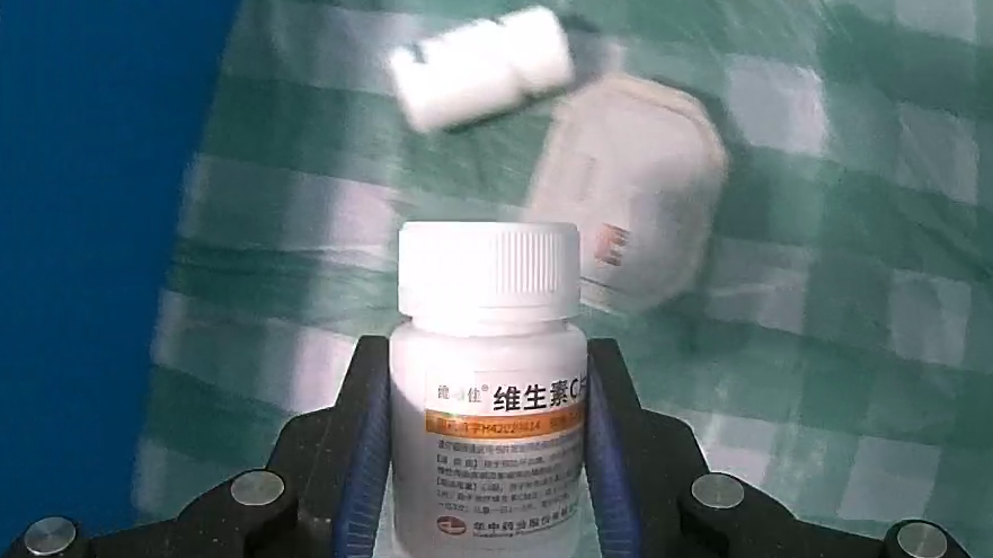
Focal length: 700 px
If claim one is that the white round lid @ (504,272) is narrower than the white pill bottle @ (486,359) and claim two is that the white round lid is wider than the white pill bottle @ (486,359), which is accurate, claim two or claim one?
A) claim one B) claim two
Answer: A)
When sorting by increasing size, is it an error if the white pill bottle @ (486,359) comes later than the white round lid?
A) no B) yes
Answer: A)
